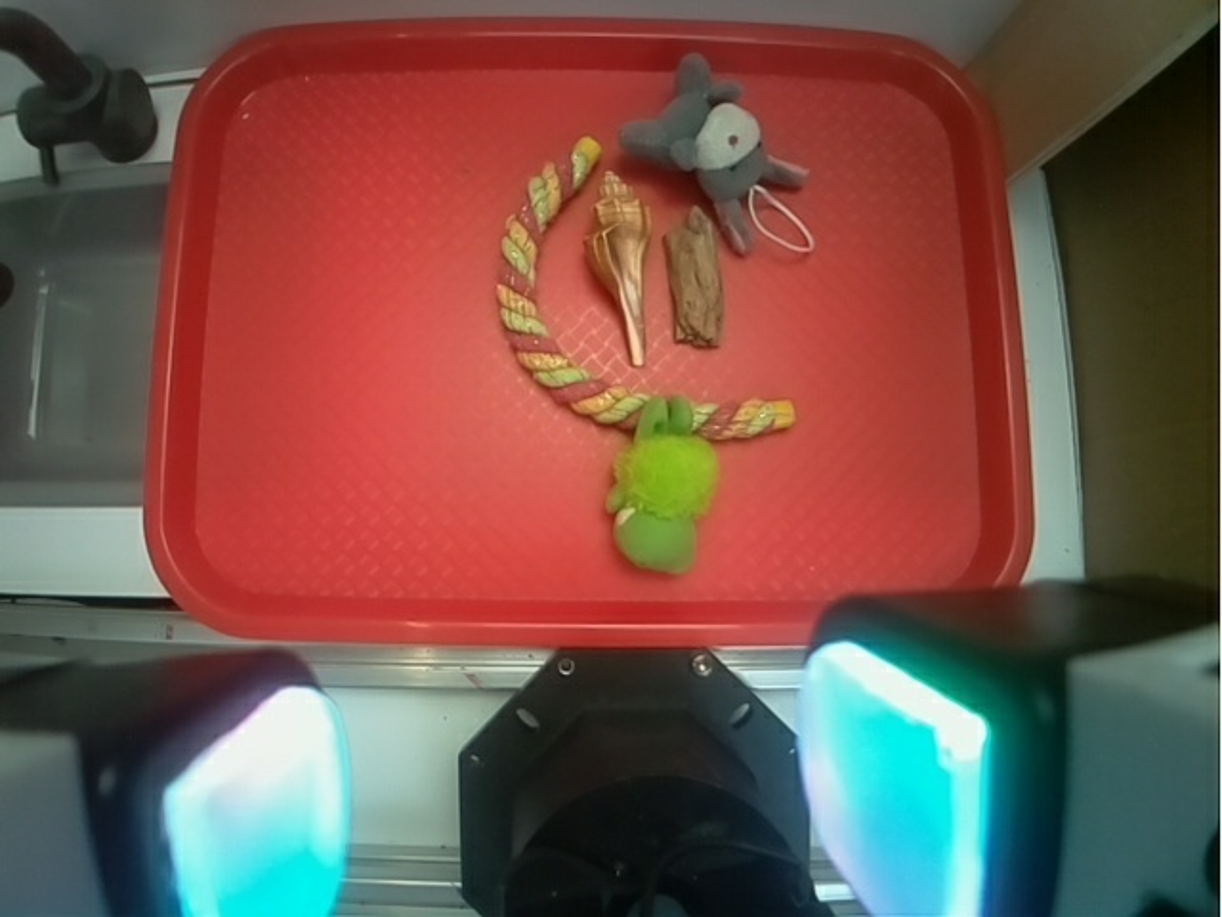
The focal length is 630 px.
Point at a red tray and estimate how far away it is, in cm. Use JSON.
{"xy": [344, 518], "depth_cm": 29.5}
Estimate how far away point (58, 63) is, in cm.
26.9
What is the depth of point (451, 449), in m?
0.296
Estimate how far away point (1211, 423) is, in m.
0.232
